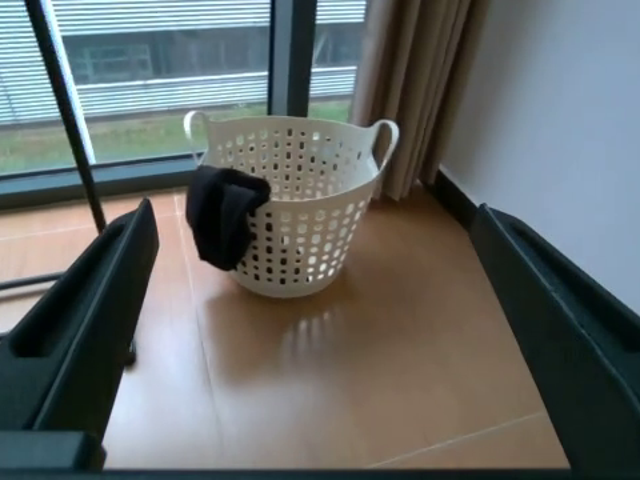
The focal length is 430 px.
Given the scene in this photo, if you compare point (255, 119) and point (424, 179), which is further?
point (424, 179)

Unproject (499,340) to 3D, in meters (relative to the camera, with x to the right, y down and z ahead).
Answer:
(0.402, 0.226, 1.006)

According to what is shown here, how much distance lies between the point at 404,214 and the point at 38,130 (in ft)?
3.497

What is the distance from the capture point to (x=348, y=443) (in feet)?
2.574

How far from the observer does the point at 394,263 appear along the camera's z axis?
1152mm

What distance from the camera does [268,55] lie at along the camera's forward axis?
122.3 cm

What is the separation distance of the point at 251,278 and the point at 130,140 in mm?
624

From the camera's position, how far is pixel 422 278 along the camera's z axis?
3.693ft

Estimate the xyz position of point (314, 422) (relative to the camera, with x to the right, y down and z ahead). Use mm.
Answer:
(-11, 338, 806)

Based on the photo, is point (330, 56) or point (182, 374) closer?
point (182, 374)

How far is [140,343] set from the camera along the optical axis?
0.876 meters

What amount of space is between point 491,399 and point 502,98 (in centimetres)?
71.0

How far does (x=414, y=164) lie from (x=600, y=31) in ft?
1.799

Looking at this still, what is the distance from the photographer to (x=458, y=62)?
1.151 meters

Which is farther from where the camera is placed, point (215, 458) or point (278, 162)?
point (278, 162)

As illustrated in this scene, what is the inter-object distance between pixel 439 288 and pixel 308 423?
0.490 metres

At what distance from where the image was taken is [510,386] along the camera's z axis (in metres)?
0.922

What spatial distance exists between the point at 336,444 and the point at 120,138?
3.281 ft

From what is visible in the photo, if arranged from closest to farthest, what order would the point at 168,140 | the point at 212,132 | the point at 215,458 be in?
the point at 215,458 → the point at 212,132 → the point at 168,140

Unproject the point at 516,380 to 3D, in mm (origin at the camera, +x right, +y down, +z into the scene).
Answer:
(408, 293, 933)

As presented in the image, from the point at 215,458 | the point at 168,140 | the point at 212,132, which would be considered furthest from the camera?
the point at 168,140

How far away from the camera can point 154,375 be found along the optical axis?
32.42 inches

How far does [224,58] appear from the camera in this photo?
1.191 meters
